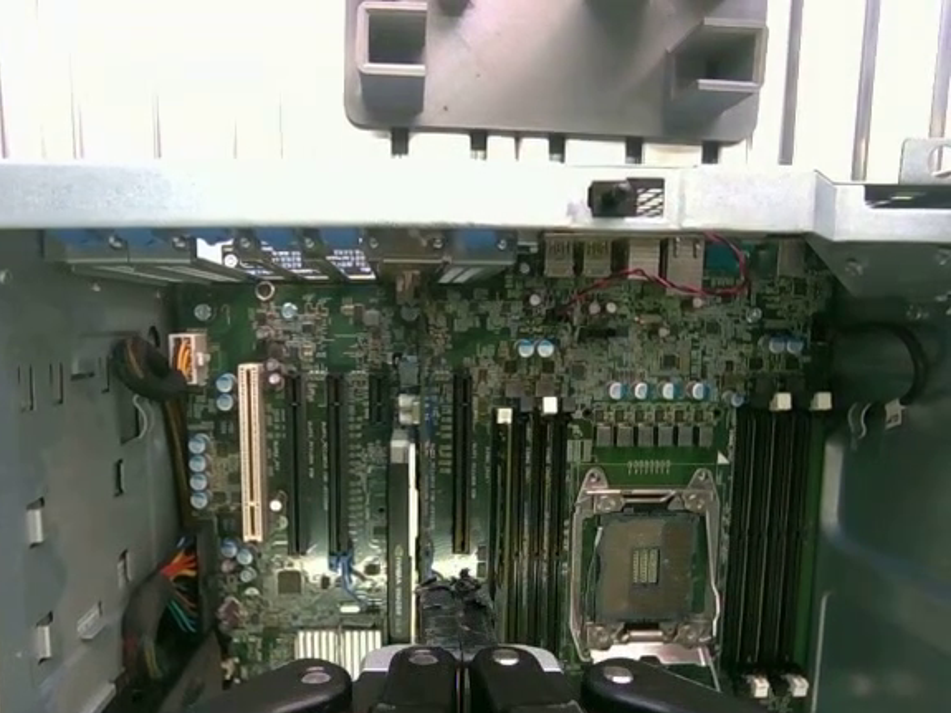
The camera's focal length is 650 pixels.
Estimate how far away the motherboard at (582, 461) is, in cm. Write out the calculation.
True size: about 31.4 cm
Edges: (189, 445), (816, 472)
Apparent size = sqrt((816 - 189)^2 + (472 - 445)^2) = 628 px
Distance = focal length * true size / apparent size = 650 * 31.4 / 628 = 32.5 cm
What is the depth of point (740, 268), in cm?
31.6
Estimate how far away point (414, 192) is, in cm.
16.5
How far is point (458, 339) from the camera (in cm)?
31.9
